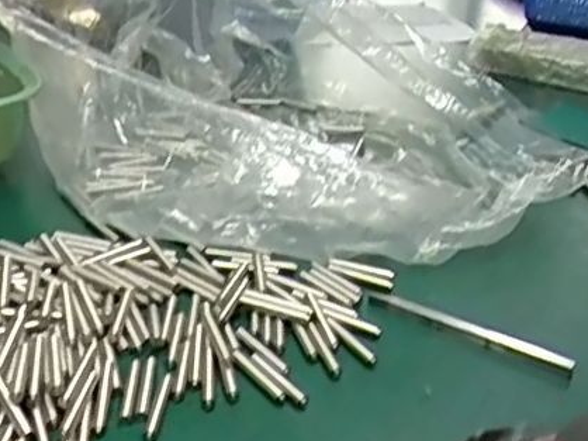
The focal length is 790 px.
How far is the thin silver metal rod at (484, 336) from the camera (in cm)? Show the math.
Edges: (368, 293), (576, 366)
True span ≈ 14.5 cm
Apparent span = √((576 − 368)² + (366 − 293)²) = 220 px
Distance from the camera = focal length × true span ÷ apparent span = 790 × 14.5 ÷ 220 = 52.1 cm
